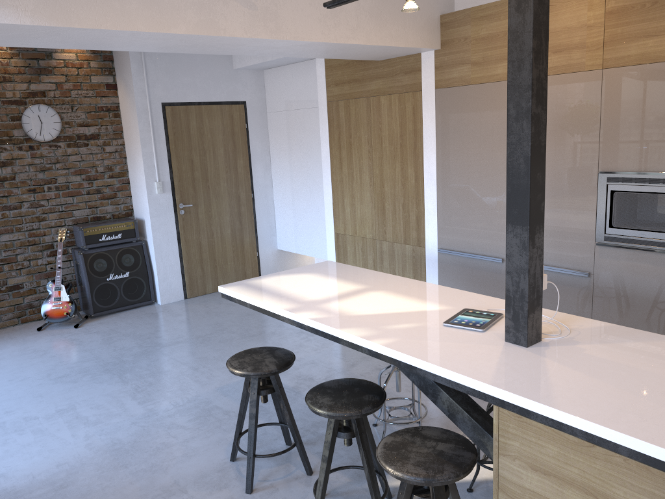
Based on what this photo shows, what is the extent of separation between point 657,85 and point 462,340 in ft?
5.88

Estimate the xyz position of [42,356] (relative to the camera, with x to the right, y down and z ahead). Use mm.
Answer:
(-2487, 840, 4940)

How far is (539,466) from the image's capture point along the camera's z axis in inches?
70.8

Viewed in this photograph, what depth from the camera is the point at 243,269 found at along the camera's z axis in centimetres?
684

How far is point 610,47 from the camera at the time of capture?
309cm

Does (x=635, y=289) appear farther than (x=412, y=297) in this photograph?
Yes

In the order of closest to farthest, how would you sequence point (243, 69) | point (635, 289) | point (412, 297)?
point (412, 297), point (635, 289), point (243, 69)

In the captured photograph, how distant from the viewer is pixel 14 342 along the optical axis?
17.5 feet

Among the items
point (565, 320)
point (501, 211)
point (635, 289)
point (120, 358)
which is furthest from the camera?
point (120, 358)

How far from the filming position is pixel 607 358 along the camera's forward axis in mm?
2035

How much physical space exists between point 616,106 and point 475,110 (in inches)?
37.1

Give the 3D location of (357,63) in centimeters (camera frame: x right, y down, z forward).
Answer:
(20, -157, 464)

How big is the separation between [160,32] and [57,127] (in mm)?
3583

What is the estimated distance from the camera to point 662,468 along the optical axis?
150cm

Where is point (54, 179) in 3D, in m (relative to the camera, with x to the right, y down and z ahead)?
(-2.83, -0.81, 5.85)

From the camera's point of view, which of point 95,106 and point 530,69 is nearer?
point 530,69

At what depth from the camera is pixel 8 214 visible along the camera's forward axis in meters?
5.64

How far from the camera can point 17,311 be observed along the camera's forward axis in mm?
5809

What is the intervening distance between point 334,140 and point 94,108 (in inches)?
107

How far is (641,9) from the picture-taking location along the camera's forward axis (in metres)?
2.94

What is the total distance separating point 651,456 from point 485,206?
256 centimetres

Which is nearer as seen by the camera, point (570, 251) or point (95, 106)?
point (570, 251)

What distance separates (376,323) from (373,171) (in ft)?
7.89
